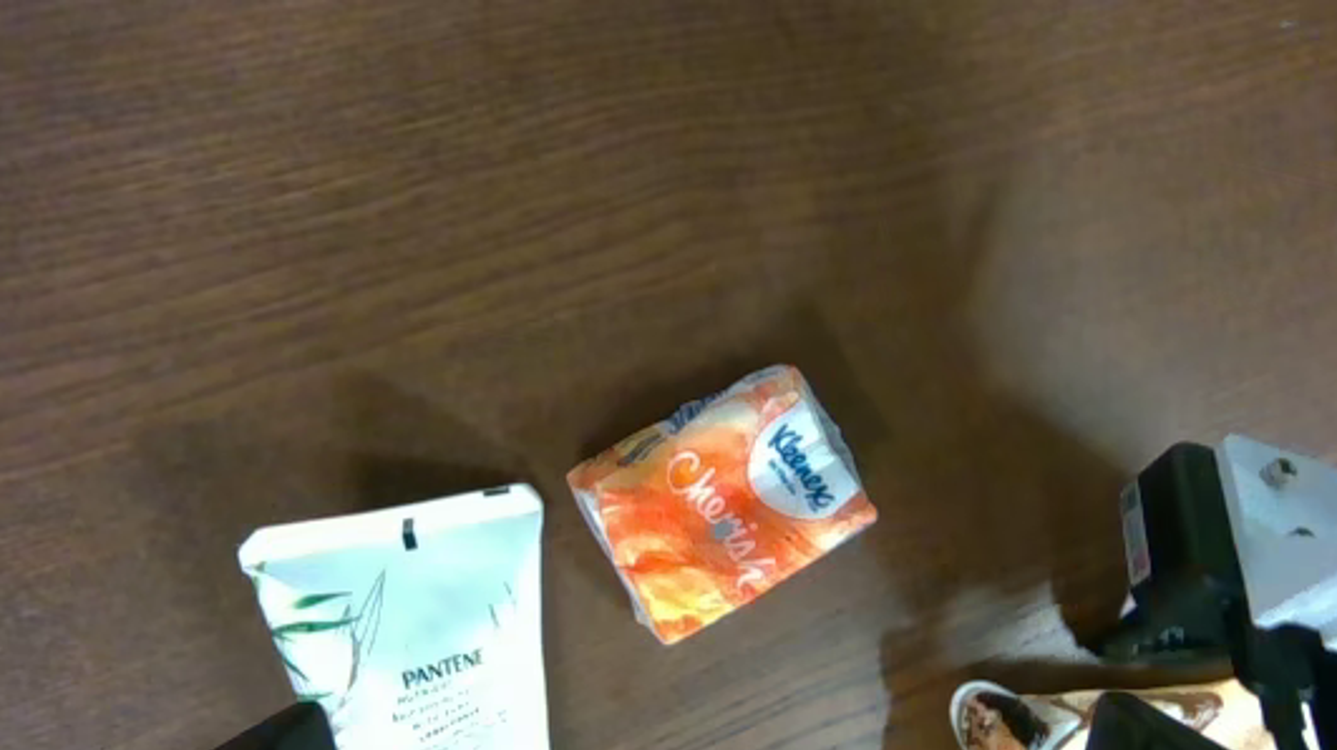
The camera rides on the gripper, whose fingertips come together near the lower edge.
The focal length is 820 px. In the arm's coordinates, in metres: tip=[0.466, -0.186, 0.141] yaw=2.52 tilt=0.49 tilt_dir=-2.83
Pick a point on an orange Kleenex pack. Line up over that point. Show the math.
Orange Kleenex pack: pixel (723, 494)
Where the gripper would land: (557, 536)
Error right in the picture ≈ 0.043 m
Error up in the picture ≈ 0.014 m
Picture right, in the arm's axes = (cos(yaw), sin(yaw)) = (cos(2.52), sin(2.52)) = (-0.813, 0.582)
Picture up, in the arm's axes = (-sin(yaw), cos(yaw)) = (-0.582, -0.813)
Move = error right × picture right + error up × picture up = 0.043 × (-0.813, 0.582) + 0.014 × (-0.582, -0.813) = (-0.043, 0.014) m
Goal = tip + move = (0.466, -0.186) + (-0.043, 0.014) = (0.423, -0.172) m
Distance to move = √((-0.043)² + 0.014²) = 0.045 m
Lined up to begin with (within 0.02 m)? 0.045 ≥ 0.02, so no
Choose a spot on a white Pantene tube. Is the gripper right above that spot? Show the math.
White Pantene tube: pixel (399, 590)
Where the gripper would land: (557, 536)
Error right in the picture ≈ -0.041 m
Error up in the picture ≈ -0.007 m
Picture right, in the arm's axes = (cos(yaw), sin(yaw)) = (cos(2.52), sin(2.52)) = (-0.813, 0.582)
Picture up, in the arm's axes = (-sin(yaw), cos(yaw)) = (-0.582, -0.813)
Move = error right × picture right + error up × picture up = -0.041 × (-0.813, 0.582) + (-0.007) × (-0.582, -0.813) = (0.037, -0.018) m
Goal = tip + move = (0.466, -0.186) + (0.037, -0.018) = (0.503, -0.204) m
Distance to move = √(0.037² + (-0.018)²) = 0.041 m
Lined up (within 0.02 m)? 0.041 ≥ 0.02, so no
